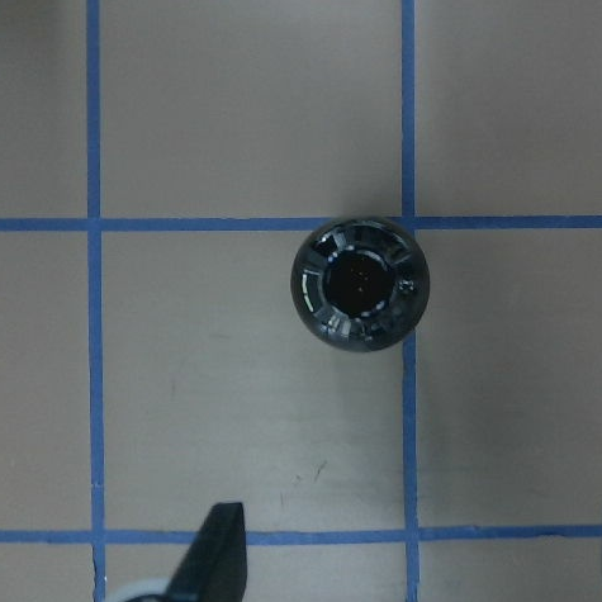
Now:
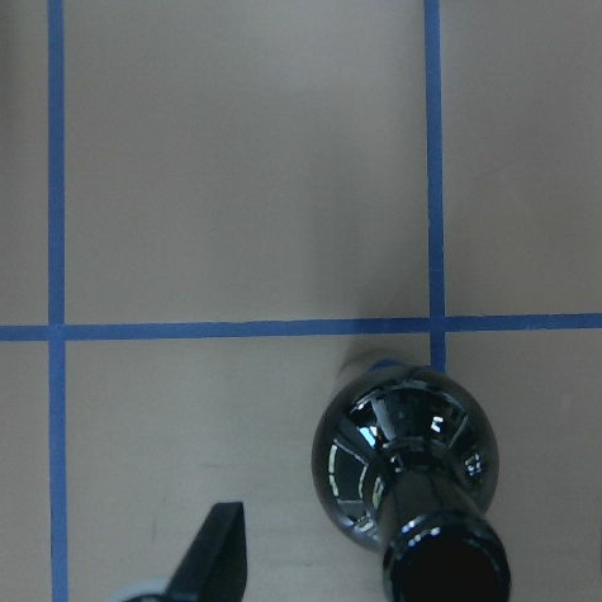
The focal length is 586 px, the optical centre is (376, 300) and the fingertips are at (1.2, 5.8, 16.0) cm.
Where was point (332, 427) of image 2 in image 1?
[302, 261]
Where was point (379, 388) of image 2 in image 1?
[340, 226]
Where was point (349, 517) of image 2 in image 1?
[323, 324]
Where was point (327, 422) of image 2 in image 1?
[298, 259]
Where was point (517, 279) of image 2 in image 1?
[477, 186]
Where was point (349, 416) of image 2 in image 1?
[315, 249]
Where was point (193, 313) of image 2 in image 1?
[205, 210]
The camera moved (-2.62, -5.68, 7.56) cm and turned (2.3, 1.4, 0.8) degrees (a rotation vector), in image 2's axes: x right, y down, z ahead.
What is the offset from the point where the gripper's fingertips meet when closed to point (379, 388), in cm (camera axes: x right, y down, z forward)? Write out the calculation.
In image 1: (340, 226)
Lens distortion: small
Corrected for the turn = (340, 226) rotated by (-2.3, -1.4, -0.8) degrees = (325, 250)
Parallax in y = 250 - 388 = -138 px
Pixels from centre = 250 - 300 = -50 px
Depth = (focal length · move down - pixels from centre · move ahead) / parallax = (586 · (-5.68) - (-50) · 7.56) / (-138) = (-3328.48 - (-378)) / (-138) = -2950.48 / (-138) = 21.4 cm
Right of the camera = (x - centre x) · depth / focal length = (379 - 376) · 21.4 / 586 = 0.1 cm
Down from the camera = (y - centre y) · depth / focal length = (388 - 300) · 21.4 / 586 = 3.2 cm
From the fingertips = (right, down, depth) - fingertips = (0.1, 3.2, 21.4) - (1.2, 5.8, 16.0) = (-1.1, -2.6, 5.4) cm
Between the fingers? no
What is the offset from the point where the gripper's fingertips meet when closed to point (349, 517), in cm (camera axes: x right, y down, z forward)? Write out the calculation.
In image 1: (323, 324)
Lens distortion: small
Corrected for the turn = (323, 324) rotated by (-2.3, -1.4, -0.8) degrees = (309, 349)
Parallax in y = 349 - 517 = -168 px
Pixels from centre = 349 - 300 = 49 px
Depth = (focal length · move down - pixels from centre · move ahead) / parallax = (586 · (-5.68) - 49 · 7.56) / (-168) = (-3328.48 - 370.44) / (-168) = -3698.92 / (-168) = 22.0 cm
Right of the camera = (x - centre x) · depth / focal length = (349 - 376) · 22.0 / 586 = -1.0 cm
Down from the camera = (y - centre y) · depth / focal length = (517 - 300) · 22.0 / 586 = 8.1 cm
From the fingertips = (right, down, depth) - fingertips = (-1.0, 8.1, 22.0) - (1.2, 5.8, 16.0) = (-2.2, 2.3, 6.0) cm
Between the fingers? no
